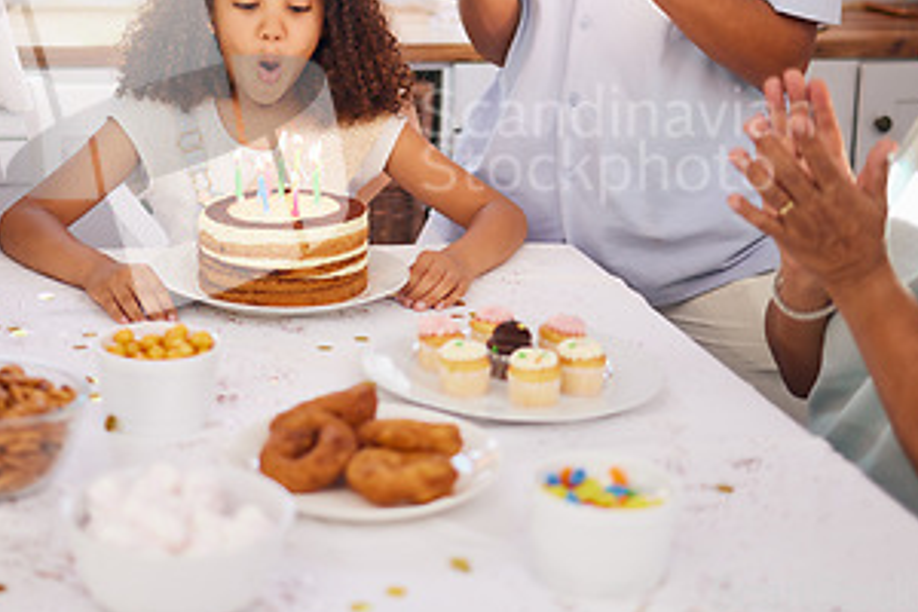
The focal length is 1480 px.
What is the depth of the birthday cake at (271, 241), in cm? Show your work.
Opposite edges: (195, 244), (369, 244)
True size ≈ 19.6 cm
Size in the image = 369 - 195 = 174 px
Depth = focal length · true size / size in the image = 1480 · 19.6 / 174 = 166.7 cm
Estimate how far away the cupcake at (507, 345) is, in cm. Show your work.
Opposite edges: (529, 328), (492, 374)
True size ≈ 6.0 cm
Size in the image = √((529 - 492)² + (374 - 328)²) = 59 px
Depth = focal length · true size / size in the image = 1480 · 6.0 / 59 = 150.5 cm
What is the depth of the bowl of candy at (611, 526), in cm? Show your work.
Opposite edges: (528, 524), (675, 524)
True size ≈ 10.4 cm
Size in the image = 675 - 528 = 147 px
Depth = focal length · true size / size in the image = 1480 · 10.4 / 147 = 104.7 cm
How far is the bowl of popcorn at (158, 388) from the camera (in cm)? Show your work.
Opposite edges: (98, 381), (217, 381)
True size ≈ 10.6 cm
Size in the image = 217 - 98 = 119 px
Depth = focal length · true size / size in the image = 1480 · 10.6 / 119 = 131.8 cm
